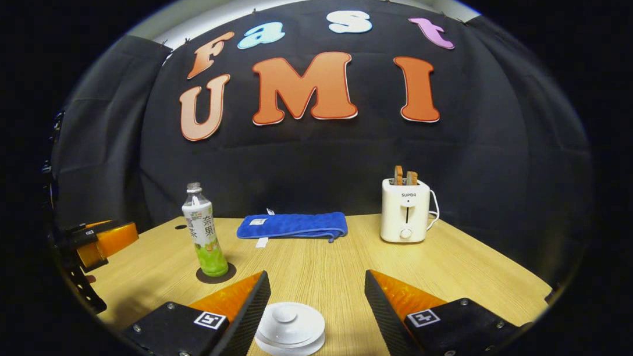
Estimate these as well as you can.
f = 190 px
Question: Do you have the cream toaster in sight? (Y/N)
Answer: Y

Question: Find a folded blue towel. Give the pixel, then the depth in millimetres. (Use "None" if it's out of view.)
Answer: (292, 225), 536 millimetres

